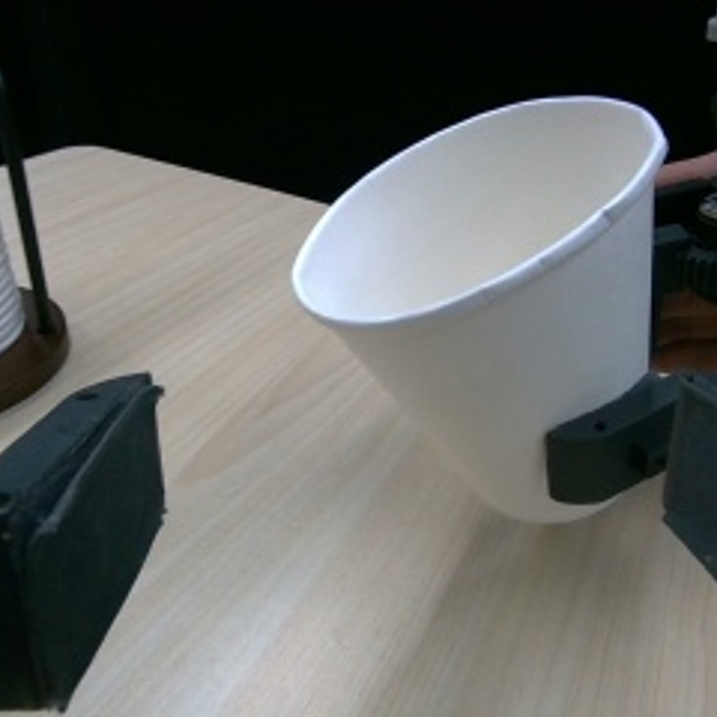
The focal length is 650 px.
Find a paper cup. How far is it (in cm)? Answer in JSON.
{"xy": [473, 264], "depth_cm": 18.1}
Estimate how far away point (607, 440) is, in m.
0.146
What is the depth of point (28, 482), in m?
0.062
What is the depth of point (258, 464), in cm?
25.2
